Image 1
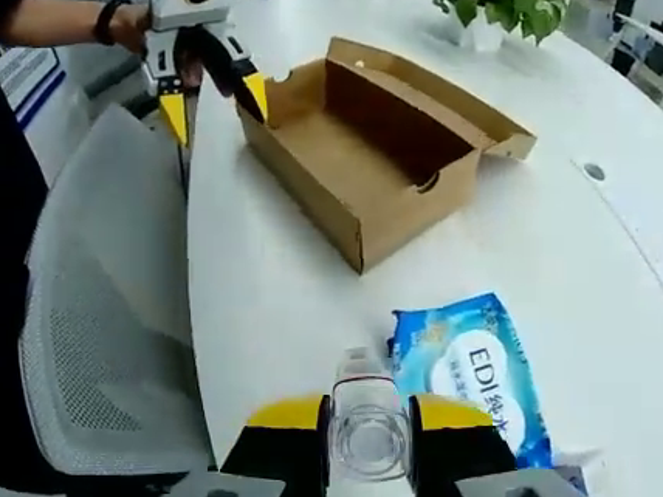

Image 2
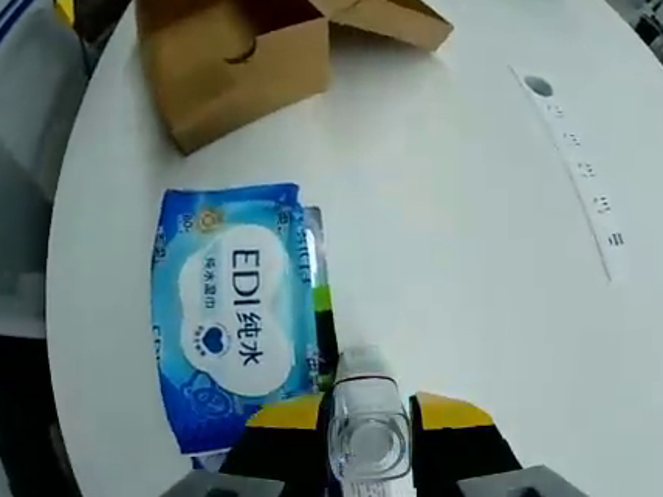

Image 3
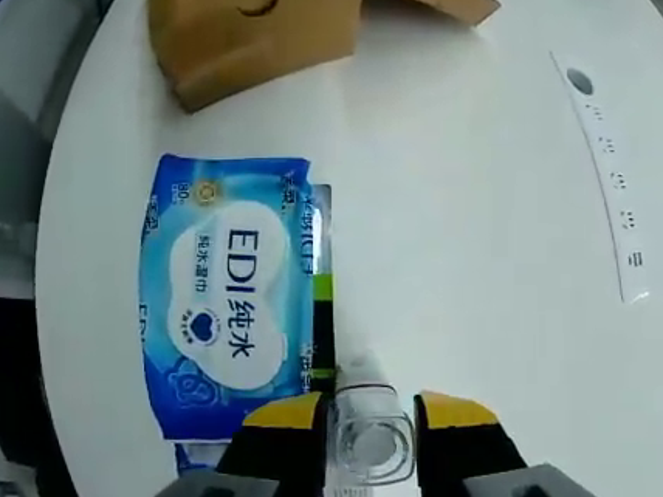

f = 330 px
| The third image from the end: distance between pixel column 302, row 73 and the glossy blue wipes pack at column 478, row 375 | 44.5 centimeters |
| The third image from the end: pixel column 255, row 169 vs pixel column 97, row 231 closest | pixel column 97, row 231 |
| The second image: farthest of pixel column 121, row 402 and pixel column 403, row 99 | pixel column 403, row 99 |
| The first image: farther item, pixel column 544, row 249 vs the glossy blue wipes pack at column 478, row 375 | pixel column 544, row 249 |
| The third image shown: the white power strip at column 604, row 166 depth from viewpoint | 23.9 centimeters |
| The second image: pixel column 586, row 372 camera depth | 21.1 centimeters |
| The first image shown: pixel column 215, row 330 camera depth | 31.6 centimeters |
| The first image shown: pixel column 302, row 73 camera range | 43.3 centimeters |
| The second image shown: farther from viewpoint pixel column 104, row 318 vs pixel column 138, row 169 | pixel column 138, row 169 |
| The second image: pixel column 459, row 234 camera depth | 25.3 centimeters |
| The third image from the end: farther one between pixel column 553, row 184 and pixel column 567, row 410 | pixel column 553, row 184 |
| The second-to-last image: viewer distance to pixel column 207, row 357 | 18.9 centimeters |
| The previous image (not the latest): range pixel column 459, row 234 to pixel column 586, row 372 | 17.8 centimeters |
